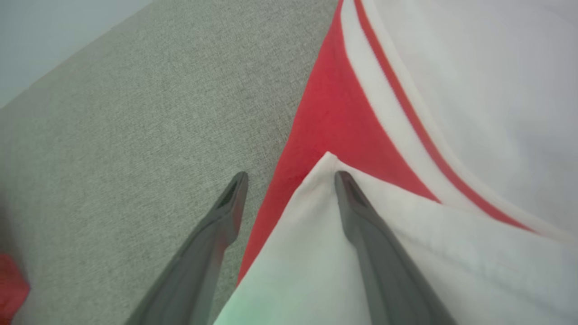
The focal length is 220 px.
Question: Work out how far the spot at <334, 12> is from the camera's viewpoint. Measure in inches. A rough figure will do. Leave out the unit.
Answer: 5

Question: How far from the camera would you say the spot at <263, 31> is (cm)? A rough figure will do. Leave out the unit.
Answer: 13

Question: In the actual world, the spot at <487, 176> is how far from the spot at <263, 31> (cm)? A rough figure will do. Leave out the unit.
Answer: 14

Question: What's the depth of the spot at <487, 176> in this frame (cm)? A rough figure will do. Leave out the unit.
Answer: 8

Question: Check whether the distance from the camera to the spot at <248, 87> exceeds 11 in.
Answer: no

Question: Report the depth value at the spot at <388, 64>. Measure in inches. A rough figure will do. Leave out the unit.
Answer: 4

